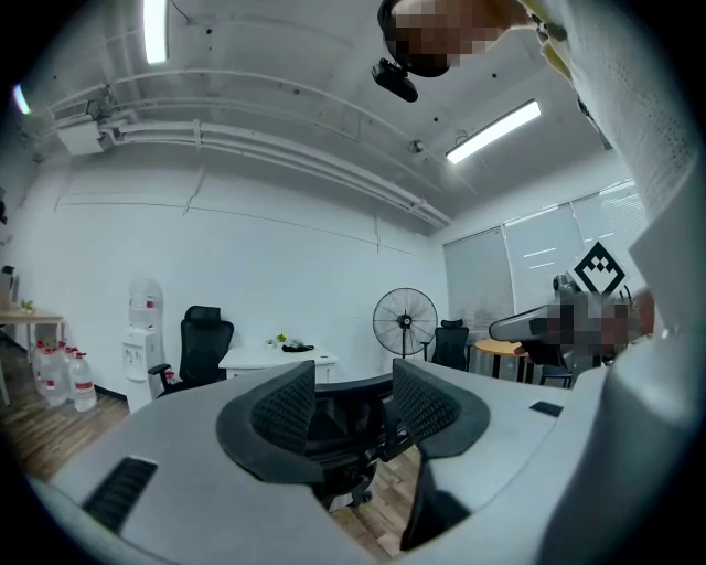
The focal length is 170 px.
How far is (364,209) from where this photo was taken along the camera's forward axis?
2718 millimetres

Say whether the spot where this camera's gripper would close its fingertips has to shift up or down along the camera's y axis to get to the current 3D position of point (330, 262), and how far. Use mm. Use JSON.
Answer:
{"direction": "up", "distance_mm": 289}

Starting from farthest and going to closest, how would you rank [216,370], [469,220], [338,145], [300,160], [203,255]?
[469,220] → [338,145] → [300,160] → [203,255] → [216,370]

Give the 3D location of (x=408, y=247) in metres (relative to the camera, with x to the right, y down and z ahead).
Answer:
(1.044, -0.611, 3.086)

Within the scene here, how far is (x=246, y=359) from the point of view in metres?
1.16

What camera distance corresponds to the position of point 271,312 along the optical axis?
173.2 centimetres

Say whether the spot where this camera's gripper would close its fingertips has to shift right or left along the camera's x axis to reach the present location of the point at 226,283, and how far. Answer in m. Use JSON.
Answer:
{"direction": "left", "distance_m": 1.358}

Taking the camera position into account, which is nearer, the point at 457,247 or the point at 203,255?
the point at 203,255

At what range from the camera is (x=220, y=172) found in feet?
5.38

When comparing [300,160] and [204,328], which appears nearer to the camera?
[204,328]

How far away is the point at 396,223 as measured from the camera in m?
3.06

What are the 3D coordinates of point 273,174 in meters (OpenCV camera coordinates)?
(-1.138, -1.481, 2.018)

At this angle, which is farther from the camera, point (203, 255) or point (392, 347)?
point (392, 347)

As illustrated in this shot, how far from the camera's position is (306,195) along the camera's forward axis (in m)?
2.22

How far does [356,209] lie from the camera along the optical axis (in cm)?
263.5

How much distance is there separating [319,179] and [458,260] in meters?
2.89

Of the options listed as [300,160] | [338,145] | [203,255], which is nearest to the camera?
[203,255]

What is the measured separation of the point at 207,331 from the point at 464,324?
3740 millimetres

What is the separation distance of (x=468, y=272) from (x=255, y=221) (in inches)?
137.17

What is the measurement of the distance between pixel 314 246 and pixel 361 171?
1146mm

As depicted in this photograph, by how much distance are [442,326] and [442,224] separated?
1983mm

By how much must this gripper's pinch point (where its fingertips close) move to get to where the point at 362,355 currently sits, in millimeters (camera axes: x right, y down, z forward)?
(110, 995, 2085)

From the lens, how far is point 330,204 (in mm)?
2392

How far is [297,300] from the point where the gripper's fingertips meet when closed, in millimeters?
1920

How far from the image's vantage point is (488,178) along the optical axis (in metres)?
2.44

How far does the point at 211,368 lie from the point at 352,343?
1632 millimetres

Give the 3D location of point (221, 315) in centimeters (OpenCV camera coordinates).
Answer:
(-137.1, 36.6, 146.1)
